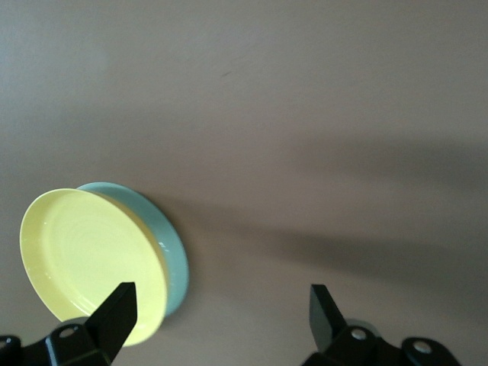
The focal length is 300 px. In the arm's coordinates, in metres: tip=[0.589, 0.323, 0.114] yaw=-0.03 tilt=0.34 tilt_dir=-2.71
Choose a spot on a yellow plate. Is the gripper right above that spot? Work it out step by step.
Yellow plate: at (85, 244)
Spot straight below the gripper: (270, 217)
Offset right in the image ~ -0.199 m
Offset up in the image ~ -0.042 m
Image right, in the arm's axes = (cos(yaw), sin(yaw)) = (cos(-0.03), sin(-0.03)) = (1.000, -0.030)
Image up, in the arm's axes = (-sin(yaw), cos(yaw)) = (0.030, 1.000)
Move = offset right * image right + offset up * image up = -0.199 * (1.000, -0.030) + (-0.042) * (0.030, 1.000) = (-0.200, -0.036) m
Goal = tip + move = (0.589, 0.323) + (-0.200, -0.036) = (0.389, 0.287) m
Distance to move = sqrt((-0.200)**2 + (-0.036)**2) = 0.203 m
Lined up (within 0.02 m)? 0.203 >= 0.02, so no
